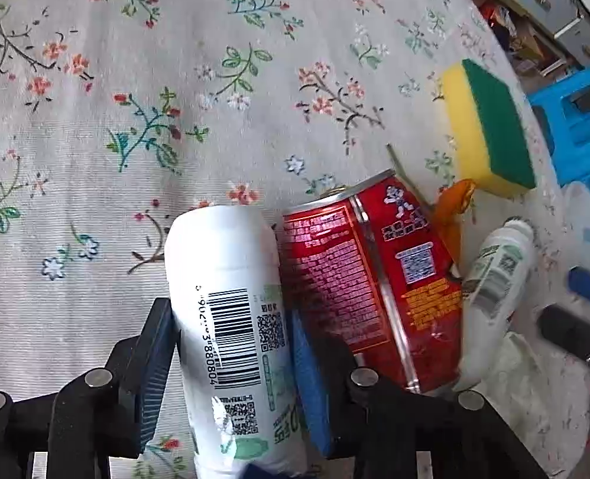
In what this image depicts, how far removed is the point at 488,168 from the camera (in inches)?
8.41

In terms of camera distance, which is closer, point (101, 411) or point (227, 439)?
point (101, 411)

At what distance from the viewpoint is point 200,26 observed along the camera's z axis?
0.169 meters

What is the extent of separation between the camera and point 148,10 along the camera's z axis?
0.512 feet

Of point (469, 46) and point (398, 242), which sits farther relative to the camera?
point (469, 46)

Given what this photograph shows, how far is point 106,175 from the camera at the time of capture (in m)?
0.132

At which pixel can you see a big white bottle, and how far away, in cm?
[233,309], 10.7 cm

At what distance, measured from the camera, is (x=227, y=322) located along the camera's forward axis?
10.6 centimetres

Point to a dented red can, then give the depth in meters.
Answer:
(369, 285), 0.134 meters

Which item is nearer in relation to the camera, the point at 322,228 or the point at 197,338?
the point at 197,338

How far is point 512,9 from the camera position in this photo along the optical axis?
36.66 inches

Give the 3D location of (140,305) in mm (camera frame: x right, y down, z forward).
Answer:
(-59, 26, 129)

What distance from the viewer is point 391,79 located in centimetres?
22.8

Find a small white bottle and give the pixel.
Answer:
[493,279]

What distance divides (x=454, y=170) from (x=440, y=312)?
13.6 cm

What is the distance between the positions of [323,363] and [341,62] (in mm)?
189

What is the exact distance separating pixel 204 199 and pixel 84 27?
113 mm

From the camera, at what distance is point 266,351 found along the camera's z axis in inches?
4.30

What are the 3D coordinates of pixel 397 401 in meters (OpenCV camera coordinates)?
(0.025, 0.037, 0.075)

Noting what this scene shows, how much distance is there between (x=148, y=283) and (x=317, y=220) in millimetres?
70
